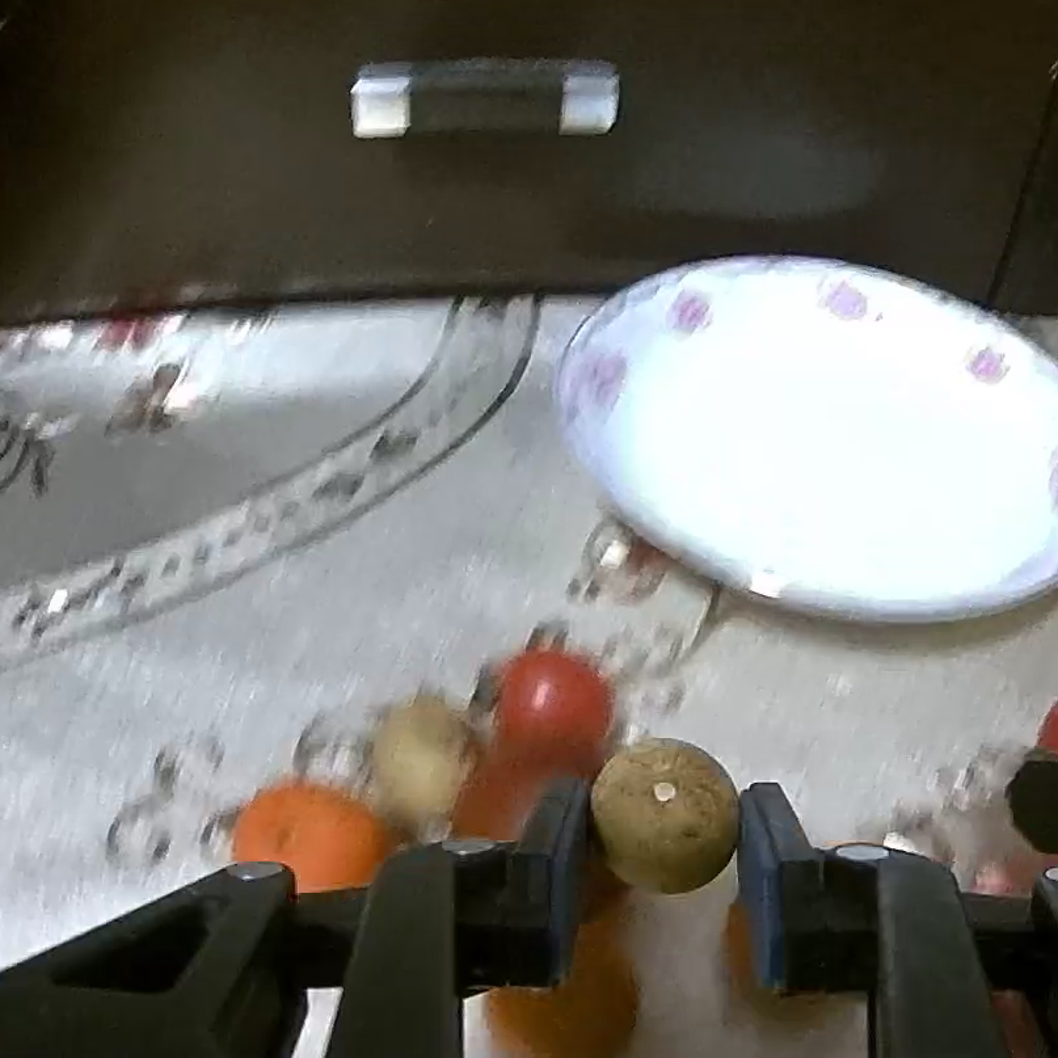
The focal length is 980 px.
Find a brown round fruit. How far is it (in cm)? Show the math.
Pixel: (660, 799)
Endpoints: (664, 740), (664, 893)
Size in the image = 893 - 740 = 153 px
Actual size ≈ 2.3 cm
Distance = focal length × actual size / size in the image = 980 × 2.3 / 153 = 14.7 cm
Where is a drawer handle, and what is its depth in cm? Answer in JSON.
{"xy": [485, 95], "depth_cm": 29.5}
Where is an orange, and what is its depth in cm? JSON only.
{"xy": [325, 834], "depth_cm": 18.5}
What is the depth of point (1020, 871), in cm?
22.0
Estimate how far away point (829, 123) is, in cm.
34.0
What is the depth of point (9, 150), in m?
0.279
